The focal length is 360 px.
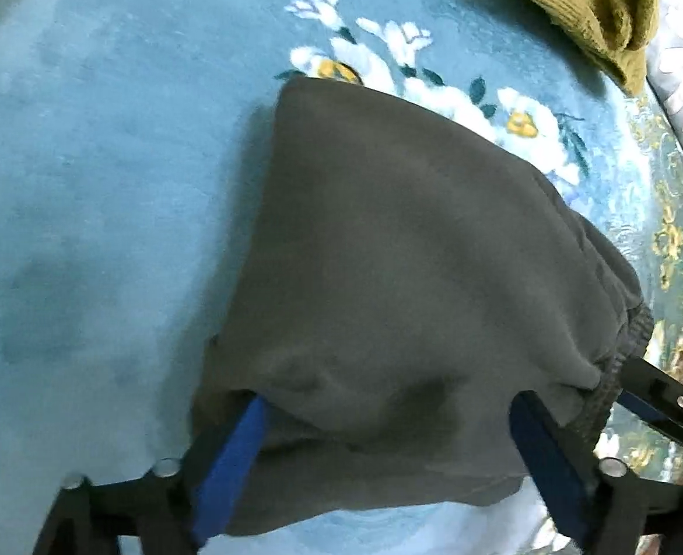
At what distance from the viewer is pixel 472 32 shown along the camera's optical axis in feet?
0.652

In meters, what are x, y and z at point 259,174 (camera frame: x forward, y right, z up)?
(0.166, -0.040, 0.050)

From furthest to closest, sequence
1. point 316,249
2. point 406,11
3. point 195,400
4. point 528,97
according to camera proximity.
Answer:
point 528,97 → point 406,11 → point 195,400 → point 316,249

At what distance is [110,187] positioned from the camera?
14.1 cm

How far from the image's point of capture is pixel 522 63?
21.5cm

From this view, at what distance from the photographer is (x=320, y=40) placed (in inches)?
6.66

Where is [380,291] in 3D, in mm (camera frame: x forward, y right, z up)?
(127, 14, -5)

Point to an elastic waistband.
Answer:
(633, 341)

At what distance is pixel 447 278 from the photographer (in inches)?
5.27

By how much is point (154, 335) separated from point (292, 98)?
123mm

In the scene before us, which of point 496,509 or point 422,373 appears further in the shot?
point 496,509

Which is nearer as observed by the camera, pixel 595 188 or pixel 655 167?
pixel 595 188

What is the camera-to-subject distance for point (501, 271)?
0.448 feet

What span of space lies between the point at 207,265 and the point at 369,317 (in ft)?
0.272

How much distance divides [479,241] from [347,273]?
5.4cm

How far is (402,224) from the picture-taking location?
5.12 inches

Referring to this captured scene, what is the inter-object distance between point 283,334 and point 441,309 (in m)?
0.060

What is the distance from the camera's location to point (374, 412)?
135mm
